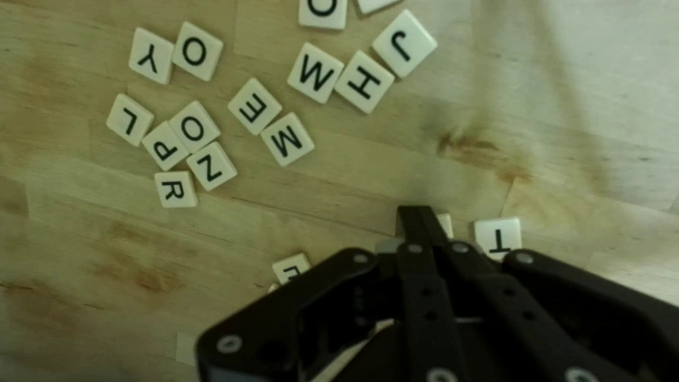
Prompt: Of point column 44, row 149 and point column 535, row 233, which is a longer way from the camera?
Response: point column 44, row 149

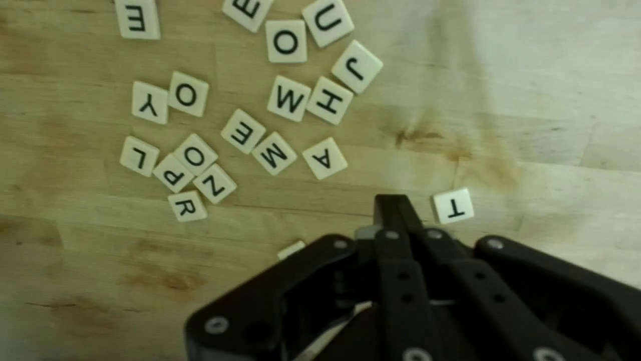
Prompt: Of point column 57, row 328 and point column 551, row 143, which is a longer way from the camera?
Response: point column 57, row 328

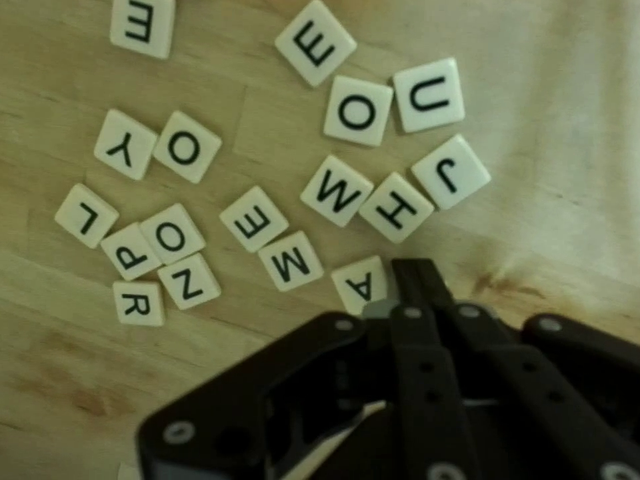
Prompt: Of point column 429, row 96 and point column 78, row 313, which is a longer way from the camera?
Response: point column 78, row 313

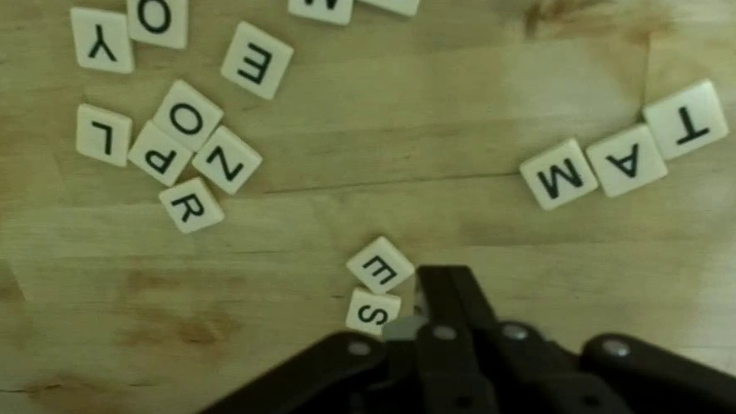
Prompt: Of point column 539, row 342 and point column 66, row 332, which is a longer way from the camera?
Response: point column 66, row 332

